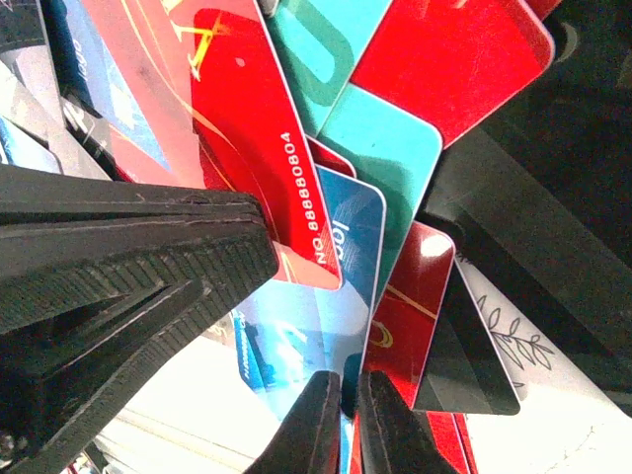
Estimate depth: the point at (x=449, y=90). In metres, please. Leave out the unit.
0.060

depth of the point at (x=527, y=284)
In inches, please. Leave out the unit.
2.8

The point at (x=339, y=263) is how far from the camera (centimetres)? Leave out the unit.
8.6

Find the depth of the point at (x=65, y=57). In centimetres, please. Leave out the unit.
12.3

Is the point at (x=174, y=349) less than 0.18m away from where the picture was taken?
yes

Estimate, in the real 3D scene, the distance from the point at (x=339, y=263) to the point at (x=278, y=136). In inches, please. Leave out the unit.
1.1

